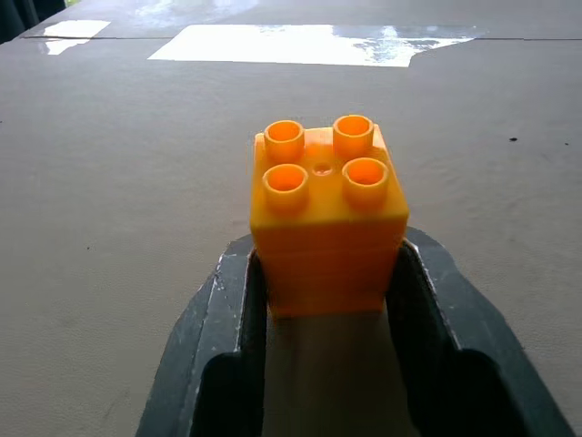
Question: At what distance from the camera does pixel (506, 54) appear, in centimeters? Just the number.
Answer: 21

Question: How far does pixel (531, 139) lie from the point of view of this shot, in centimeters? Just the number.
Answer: 15

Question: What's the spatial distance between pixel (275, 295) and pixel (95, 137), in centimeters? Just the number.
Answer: 14

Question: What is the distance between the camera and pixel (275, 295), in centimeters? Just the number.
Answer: 10

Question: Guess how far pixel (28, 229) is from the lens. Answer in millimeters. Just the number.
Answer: 133

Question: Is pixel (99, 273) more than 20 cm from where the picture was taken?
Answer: No.

